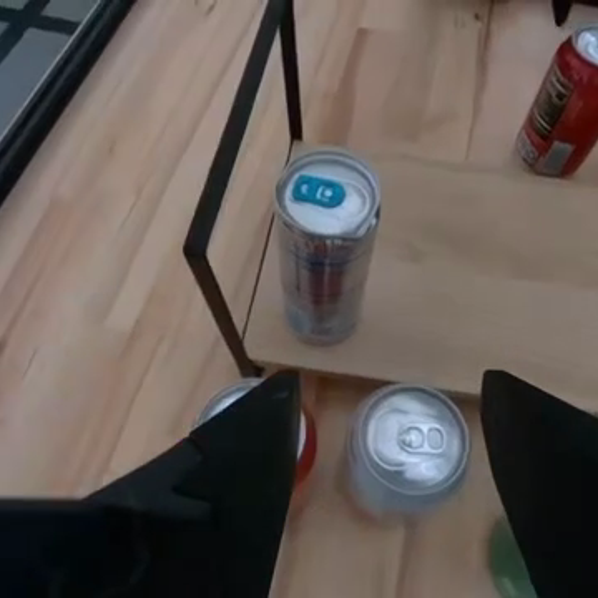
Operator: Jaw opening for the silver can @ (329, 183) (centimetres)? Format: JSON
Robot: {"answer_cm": 4.7}
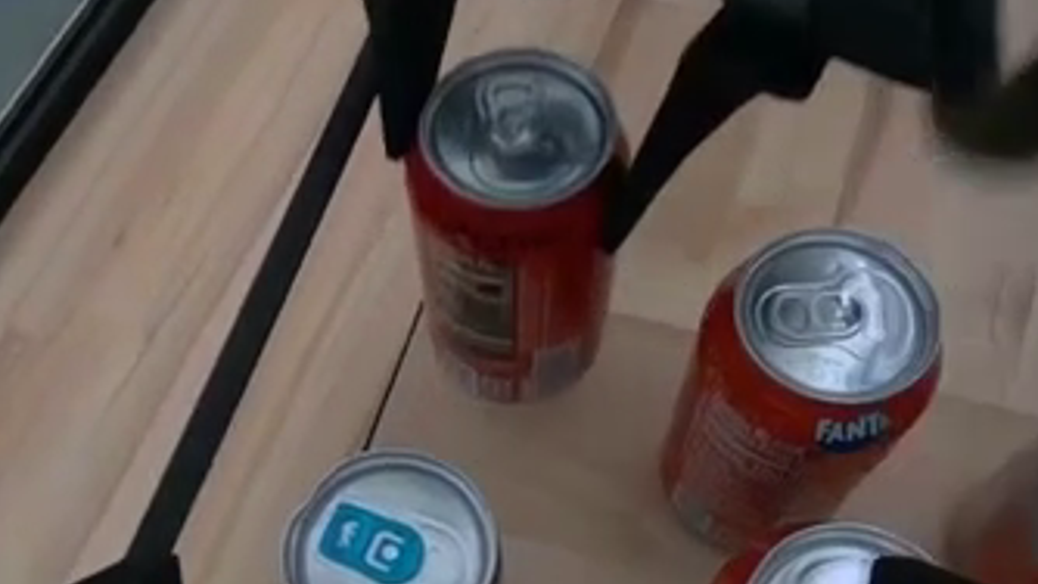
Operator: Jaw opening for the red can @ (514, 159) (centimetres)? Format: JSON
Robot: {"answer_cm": 5.2}
